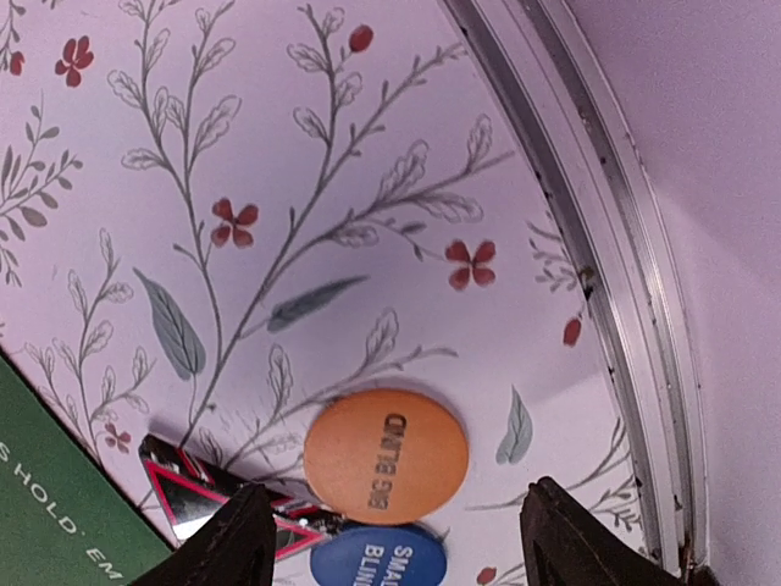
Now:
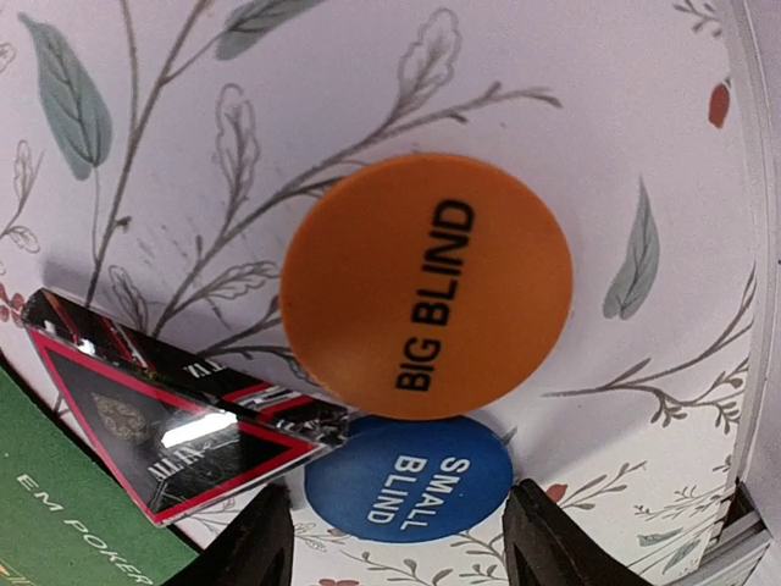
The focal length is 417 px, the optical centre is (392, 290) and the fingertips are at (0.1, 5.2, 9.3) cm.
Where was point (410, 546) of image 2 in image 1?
out of view
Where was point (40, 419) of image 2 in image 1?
[126, 511]
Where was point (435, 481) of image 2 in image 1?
[392, 562]
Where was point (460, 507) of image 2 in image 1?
[414, 581]
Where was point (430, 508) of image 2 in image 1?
[393, 581]
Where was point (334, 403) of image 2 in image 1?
[333, 511]
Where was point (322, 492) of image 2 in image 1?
[321, 568]
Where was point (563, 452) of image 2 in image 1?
[485, 545]
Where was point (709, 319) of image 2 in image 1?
[585, 457]
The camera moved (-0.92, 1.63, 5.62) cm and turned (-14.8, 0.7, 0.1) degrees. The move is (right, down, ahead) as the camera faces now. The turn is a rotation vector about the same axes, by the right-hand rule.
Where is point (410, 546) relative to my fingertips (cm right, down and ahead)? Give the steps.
Match in image 1: out of view, so can't triangulate
Depth by eye ≈ 10.5 cm
Right of the camera ≈ 0.5 cm
Down from the camera ≈ 7.4 cm
Offset = (right, down, depth) − fingertips = (0.5, 7.4, 10.5) − (0.1, 5.2, 9.3) = (0.4, 2.2, 1.2) cm
Is that point where the fingertips would close? no
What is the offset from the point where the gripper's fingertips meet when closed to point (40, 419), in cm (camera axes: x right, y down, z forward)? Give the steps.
Match in image 1: (126, 511)
Lens distortion: too large to triangulate
Depth by eye ≈ 7.8 cm
Right of the camera ≈ -9.2 cm
Down from the camera ≈ 3.4 cm
Offset = (right, down, depth) − fingertips = (-9.2, 3.4, 7.8) − (0.1, 5.2, 9.3) = (-9.3, -1.8, -1.5) cm
Is that point where the fingertips would close? no
